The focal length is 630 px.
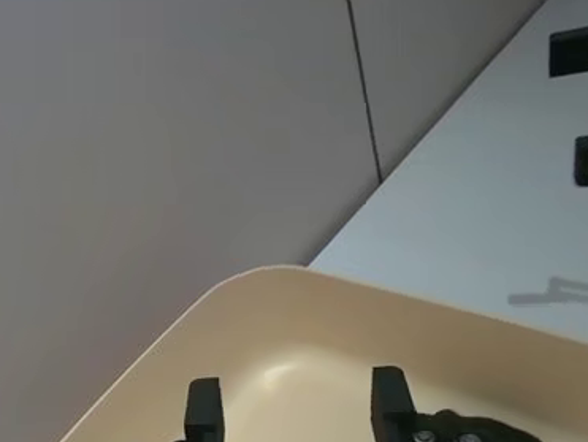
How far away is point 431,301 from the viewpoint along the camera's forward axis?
345mm

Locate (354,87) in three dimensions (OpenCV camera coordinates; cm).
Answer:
(4.9, -10.8, 52.2)

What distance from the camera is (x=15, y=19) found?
0.279 meters

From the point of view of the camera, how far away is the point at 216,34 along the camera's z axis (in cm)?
38.4

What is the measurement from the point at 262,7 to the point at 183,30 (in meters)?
0.073

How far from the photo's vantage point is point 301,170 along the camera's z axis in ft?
1.586

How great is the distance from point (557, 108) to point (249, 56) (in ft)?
1.193

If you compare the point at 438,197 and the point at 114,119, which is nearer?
the point at 114,119

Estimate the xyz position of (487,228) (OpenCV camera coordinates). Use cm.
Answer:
(15.5, 0.7, 51.0)

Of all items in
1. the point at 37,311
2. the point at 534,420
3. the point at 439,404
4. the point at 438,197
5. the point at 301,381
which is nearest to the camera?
the point at 37,311

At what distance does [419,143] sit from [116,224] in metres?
0.374

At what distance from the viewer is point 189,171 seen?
0.385 metres

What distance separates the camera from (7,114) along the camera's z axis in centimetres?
28.2

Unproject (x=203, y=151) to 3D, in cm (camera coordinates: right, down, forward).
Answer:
(-5.6, -4.3, 39.2)

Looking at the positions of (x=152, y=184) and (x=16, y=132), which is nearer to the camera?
(x=16, y=132)

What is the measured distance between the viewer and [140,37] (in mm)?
337

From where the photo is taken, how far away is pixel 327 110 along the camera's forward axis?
496 mm

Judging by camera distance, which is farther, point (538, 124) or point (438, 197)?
point (538, 124)

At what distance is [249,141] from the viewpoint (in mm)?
427

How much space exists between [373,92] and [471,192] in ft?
0.399

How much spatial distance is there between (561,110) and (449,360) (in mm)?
373

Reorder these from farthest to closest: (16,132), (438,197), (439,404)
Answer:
(438,197) → (439,404) → (16,132)

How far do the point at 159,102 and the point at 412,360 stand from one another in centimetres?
21.2
